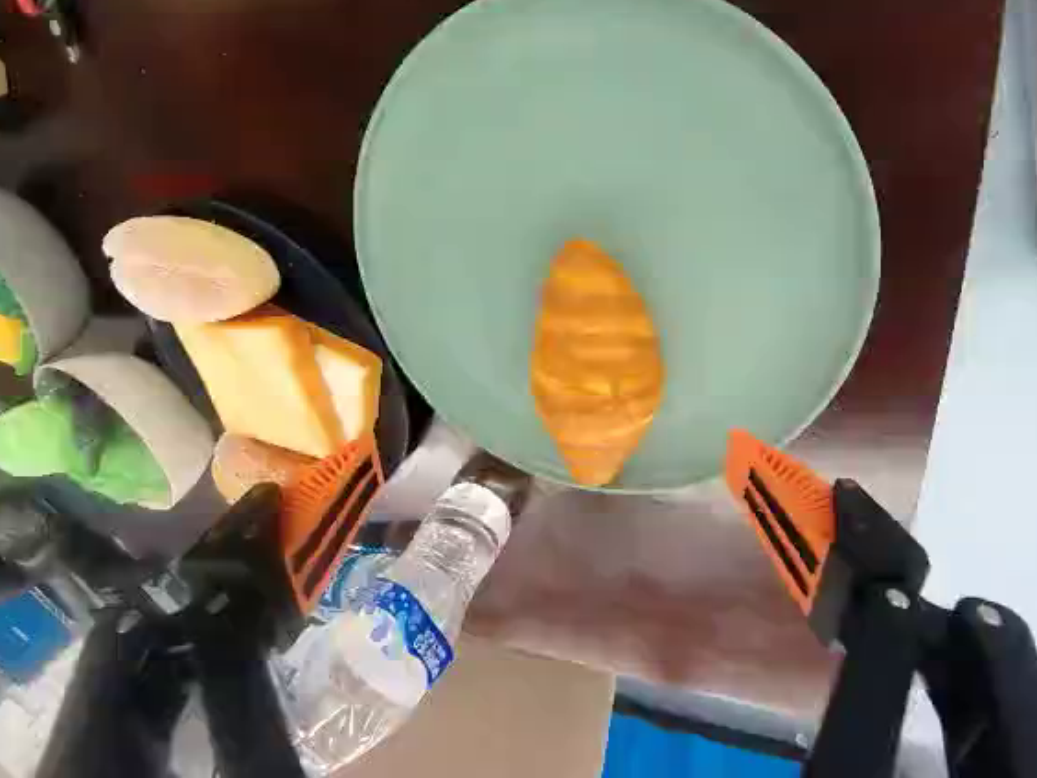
Q1. Distance of the croissant relative to the green plate?
A1. Roughly 9.9 centimetres.

Q2. Edge to edge, how wide is the croissant?
A2. Looks like 6.4 centimetres.

